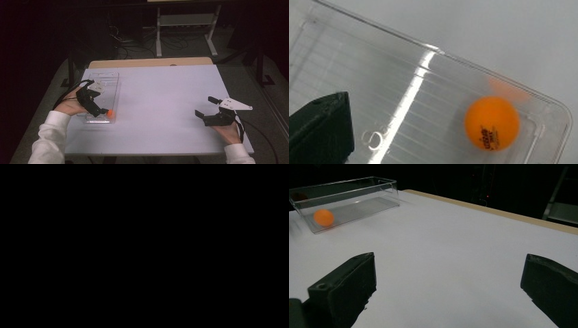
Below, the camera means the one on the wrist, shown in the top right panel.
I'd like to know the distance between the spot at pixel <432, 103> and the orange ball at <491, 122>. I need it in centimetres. 7.1 centimetres
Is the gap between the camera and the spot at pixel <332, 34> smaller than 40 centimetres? Yep
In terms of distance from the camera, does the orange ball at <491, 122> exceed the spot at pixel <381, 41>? Nope
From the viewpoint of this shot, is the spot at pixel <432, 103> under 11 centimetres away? Nope
